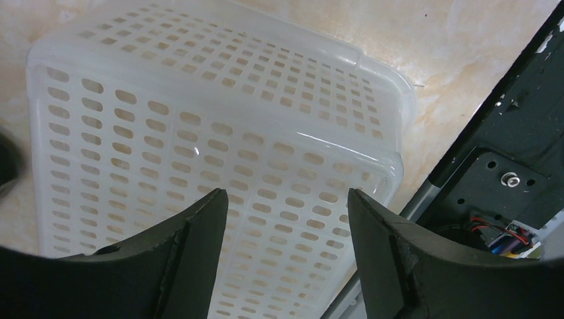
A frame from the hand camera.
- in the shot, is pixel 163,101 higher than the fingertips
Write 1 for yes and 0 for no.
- 1
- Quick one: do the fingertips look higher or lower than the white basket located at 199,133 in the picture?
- lower
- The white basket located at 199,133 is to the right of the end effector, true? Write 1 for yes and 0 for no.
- 0
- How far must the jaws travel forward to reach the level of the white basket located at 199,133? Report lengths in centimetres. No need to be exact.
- 2 cm
